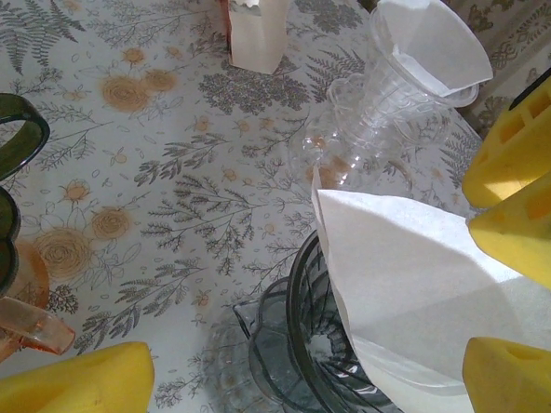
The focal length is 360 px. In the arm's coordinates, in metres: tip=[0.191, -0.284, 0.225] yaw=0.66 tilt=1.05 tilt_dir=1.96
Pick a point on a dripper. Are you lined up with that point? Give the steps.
Dripper: pixel (316, 372)
Going straight down, the gripper lands at: (183, 410)
Gap right in the picture ≈ 0.022 m
Gap up in the picture ≈ 0.003 m
Picture right, in the arm's axes = (cos(yaw), sin(yaw)) = (cos(0.66), sin(0.66)) = (0.790, 0.613)
Picture up, in the arm's axes = (-sin(yaw), cos(yaw)) = (-0.613, 0.790)
Move = gap right · picture right + gap up · picture up = 0.022 · (0.790, 0.613) + 0.003 · (-0.613, 0.790) = (0.016, 0.016) m
Goal = tip + move = (0.191, -0.284) + (0.016, 0.016) = (0.207, -0.268) m
Length of the move = √(0.016² + 0.016²) = 0.023 m
Lined up (within 0.02 m)? 0.023 ≥ 0.02, so no
